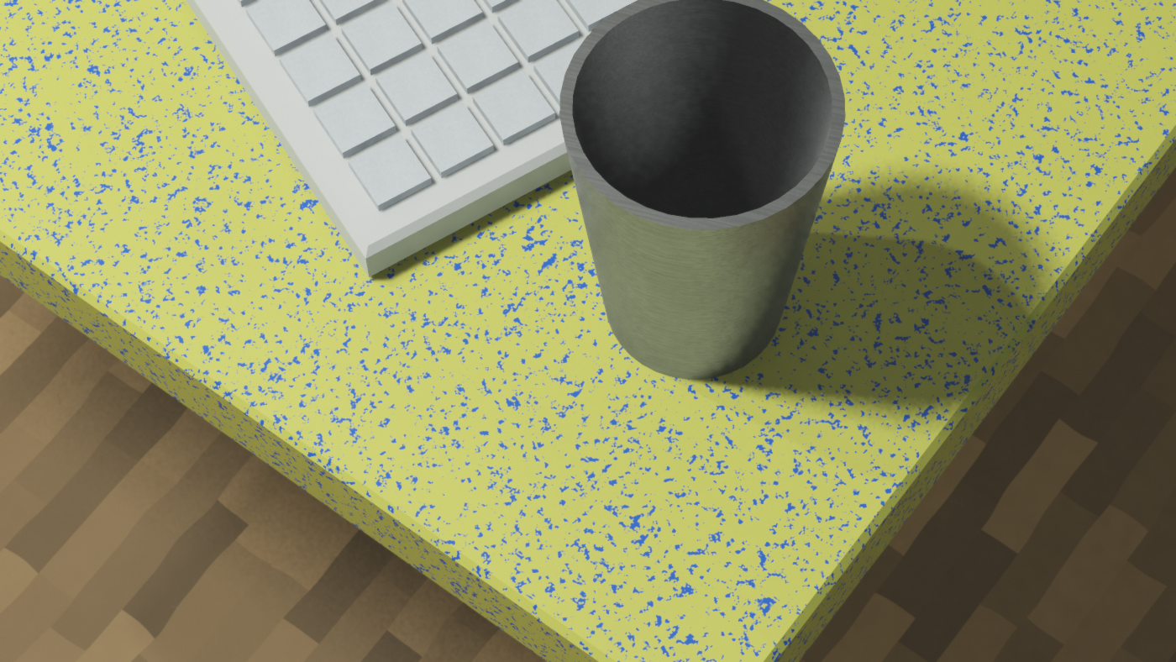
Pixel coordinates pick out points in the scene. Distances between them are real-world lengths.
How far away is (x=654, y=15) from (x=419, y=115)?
100mm

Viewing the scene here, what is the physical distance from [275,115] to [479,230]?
0.063 metres

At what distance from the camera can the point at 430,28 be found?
0.750 metres

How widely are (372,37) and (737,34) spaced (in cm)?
12.4

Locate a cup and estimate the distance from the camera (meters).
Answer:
(700, 151), 0.708 meters

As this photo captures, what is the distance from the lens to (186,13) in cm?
77.4

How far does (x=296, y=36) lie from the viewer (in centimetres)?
74.9

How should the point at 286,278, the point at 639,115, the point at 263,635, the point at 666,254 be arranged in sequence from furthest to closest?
the point at 263,635, the point at 286,278, the point at 639,115, the point at 666,254

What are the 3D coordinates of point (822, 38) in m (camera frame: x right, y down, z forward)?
(0.065, -0.081, 0.767)

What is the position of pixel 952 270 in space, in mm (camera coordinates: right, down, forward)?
(96, -16, 732)

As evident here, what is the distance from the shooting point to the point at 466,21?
75.2 cm

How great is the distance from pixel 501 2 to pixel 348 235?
0.261 ft

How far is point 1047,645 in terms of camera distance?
1404 millimetres

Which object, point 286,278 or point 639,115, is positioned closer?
point 639,115

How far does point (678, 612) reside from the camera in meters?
0.688

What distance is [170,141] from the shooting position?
0.754 m

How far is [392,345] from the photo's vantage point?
2.376 feet
